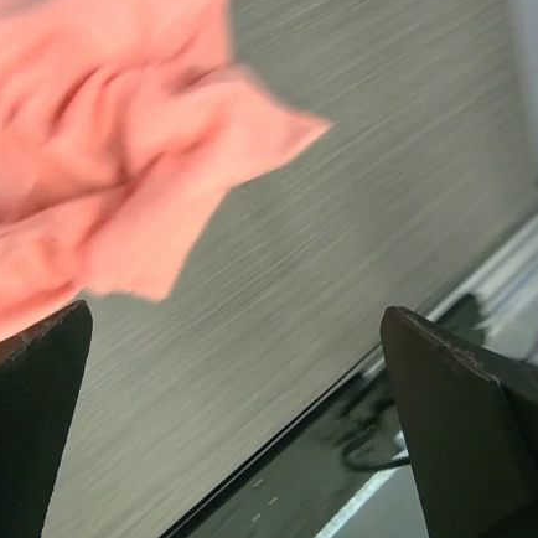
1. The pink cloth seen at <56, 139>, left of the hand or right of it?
left
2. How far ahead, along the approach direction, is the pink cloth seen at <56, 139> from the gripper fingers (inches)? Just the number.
5.7
